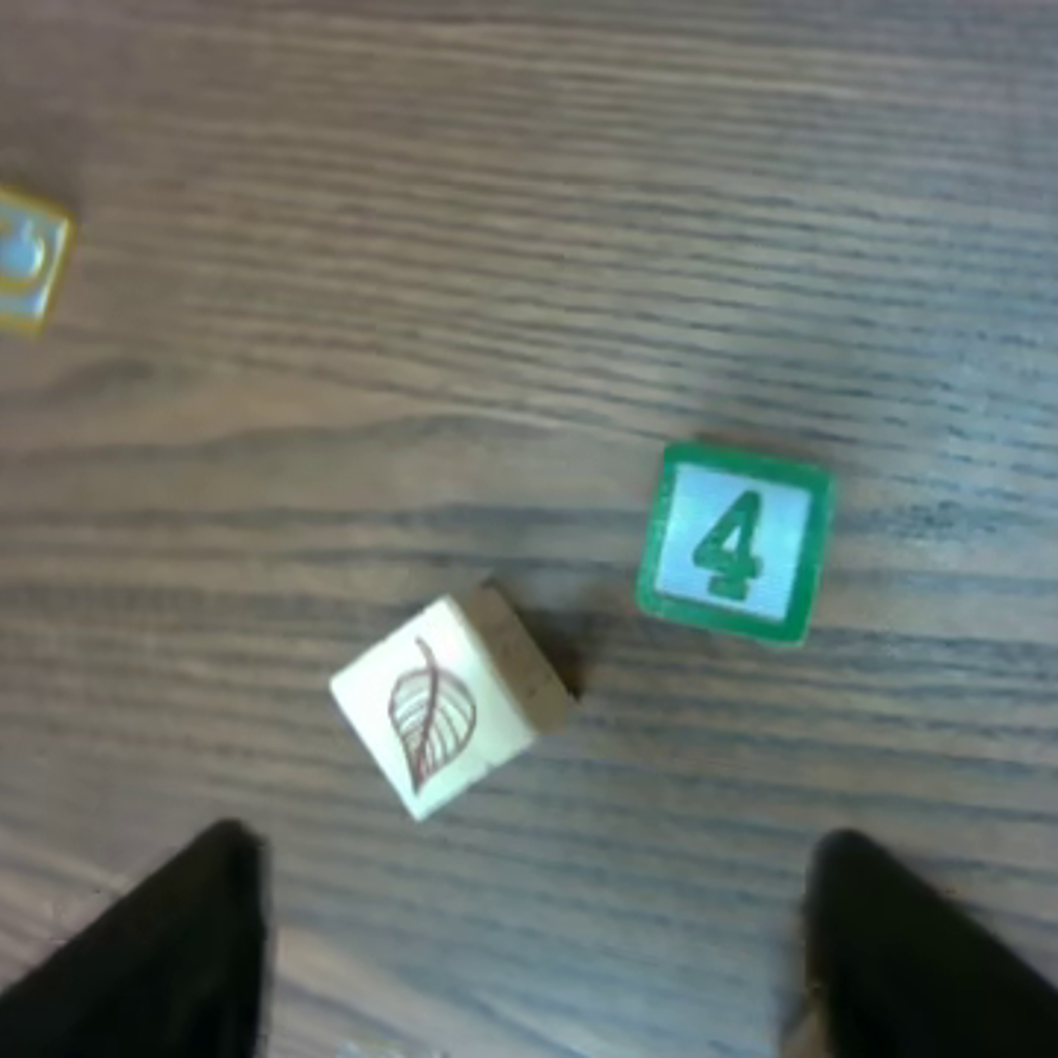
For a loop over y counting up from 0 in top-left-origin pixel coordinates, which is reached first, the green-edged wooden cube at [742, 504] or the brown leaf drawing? The green-edged wooden cube
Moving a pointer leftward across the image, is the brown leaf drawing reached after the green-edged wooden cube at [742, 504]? Yes
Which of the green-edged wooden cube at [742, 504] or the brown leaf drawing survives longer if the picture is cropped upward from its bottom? The green-edged wooden cube
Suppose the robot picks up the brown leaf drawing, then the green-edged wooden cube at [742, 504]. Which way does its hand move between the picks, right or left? Right
